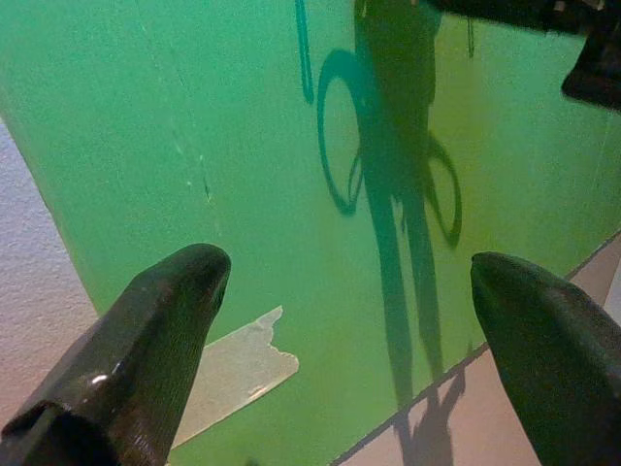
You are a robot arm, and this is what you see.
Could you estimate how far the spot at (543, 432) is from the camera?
From where the picture was taken, the spot at (543, 432) is about 7.3 cm away.
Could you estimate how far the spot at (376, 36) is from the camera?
From where the picture was taken, the spot at (376, 36) is about 17.5 cm away.
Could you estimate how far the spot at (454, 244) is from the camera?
From where the picture was taken, the spot at (454, 244) is about 26.1 cm away.
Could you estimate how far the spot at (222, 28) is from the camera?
From where the picture was taken, the spot at (222, 28) is about 13.8 cm away.
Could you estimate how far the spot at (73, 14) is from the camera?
From where the picture was taken, the spot at (73, 14) is about 11.3 cm away.
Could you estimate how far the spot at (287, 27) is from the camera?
From where the picture was taken, the spot at (287, 27) is about 15.2 cm away.
